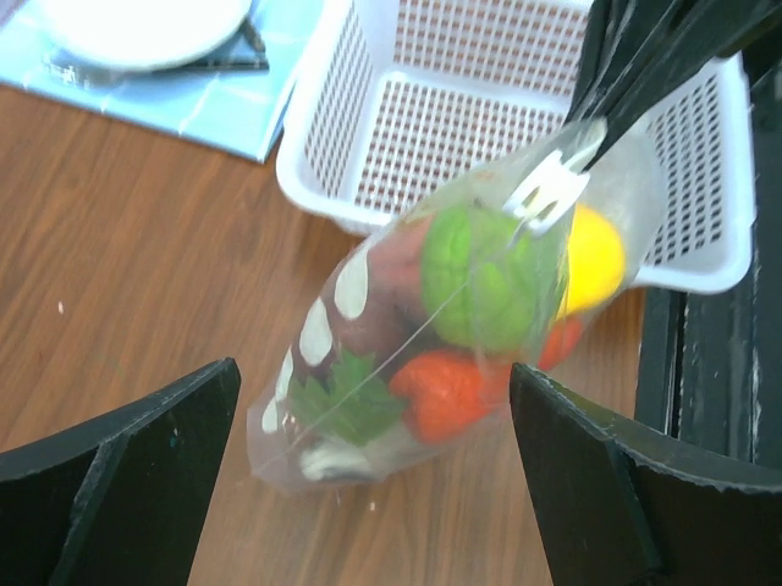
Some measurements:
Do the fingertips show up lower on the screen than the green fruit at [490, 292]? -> yes
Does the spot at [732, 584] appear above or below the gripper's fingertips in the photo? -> below
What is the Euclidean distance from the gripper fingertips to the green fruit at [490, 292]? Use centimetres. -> ~5.6cm
